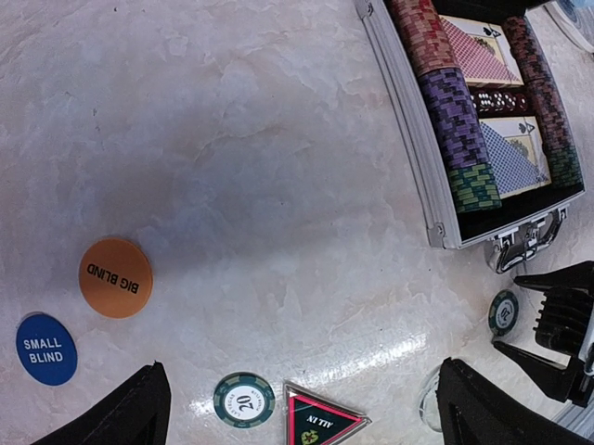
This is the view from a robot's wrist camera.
Find the distance between point (363, 392) and the camera. Give it in cm. -> 20.8 centimeters.
From the camera's point of view, how much farther is point (471, 286) than point (165, 344) (cm)? -> 5.5 centimeters.
Need depth of point (484, 128) from the camera. Give it in cm. -> 21.8 centimeters.
Distance of point (479, 94) from the lens (cm)? -> 22.5 centimeters.
What depth would a depth sensor at the camera report for point (83, 394) (cm)? -> 16.3 centimeters.
What depth would a depth sensor at the camera report for point (460, 99) (cm)? -> 19.1 centimeters.
Q: distance between point (484, 128) and point (363, 392) (cm)? -> 21.7 centimeters.
